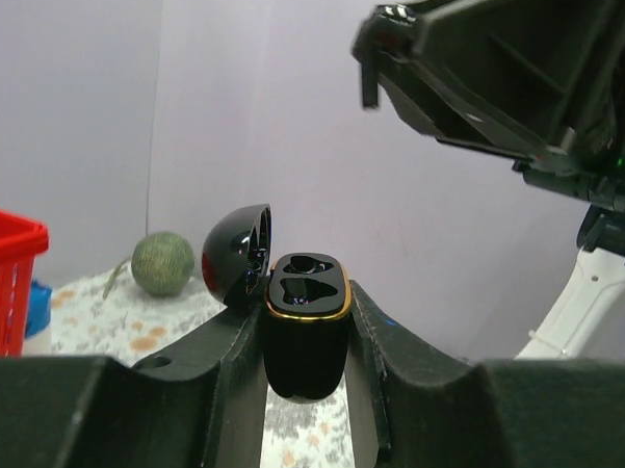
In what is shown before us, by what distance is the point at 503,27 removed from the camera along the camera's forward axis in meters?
0.141

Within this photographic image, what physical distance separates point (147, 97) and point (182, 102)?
8.1 cm

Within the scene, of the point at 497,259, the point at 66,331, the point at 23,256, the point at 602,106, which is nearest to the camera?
the point at 602,106

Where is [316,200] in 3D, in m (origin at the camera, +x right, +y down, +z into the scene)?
(0.008, -0.066, 0.797)

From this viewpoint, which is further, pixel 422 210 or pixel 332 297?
pixel 422 210

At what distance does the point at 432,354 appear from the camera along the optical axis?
0.077 meters

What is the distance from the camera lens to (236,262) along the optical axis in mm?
111

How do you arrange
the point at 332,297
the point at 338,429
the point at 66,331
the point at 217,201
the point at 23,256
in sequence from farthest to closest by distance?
the point at 217,201 → the point at 66,331 → the point at 23,256 → the point at 332,297 → the point at 338,429

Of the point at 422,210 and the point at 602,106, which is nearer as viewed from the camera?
the point at 602,106

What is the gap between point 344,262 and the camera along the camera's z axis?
80.7cm

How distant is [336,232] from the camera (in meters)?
0.798

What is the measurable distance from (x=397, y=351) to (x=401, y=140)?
0.671 meters

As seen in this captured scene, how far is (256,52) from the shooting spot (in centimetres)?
76.8

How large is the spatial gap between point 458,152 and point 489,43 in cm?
57.8

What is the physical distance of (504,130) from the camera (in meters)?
0.153

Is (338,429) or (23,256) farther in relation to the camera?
(23,256)

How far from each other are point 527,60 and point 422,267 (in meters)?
0.632

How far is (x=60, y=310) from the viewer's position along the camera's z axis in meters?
0.692

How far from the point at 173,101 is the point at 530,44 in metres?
0.832

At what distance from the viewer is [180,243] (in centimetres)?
77.6

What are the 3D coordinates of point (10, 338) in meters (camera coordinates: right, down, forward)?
(-0.319, 0.110, 0.424)

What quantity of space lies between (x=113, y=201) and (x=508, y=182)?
769mm

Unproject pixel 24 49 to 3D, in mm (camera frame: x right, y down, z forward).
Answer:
(-448, -287, 628)
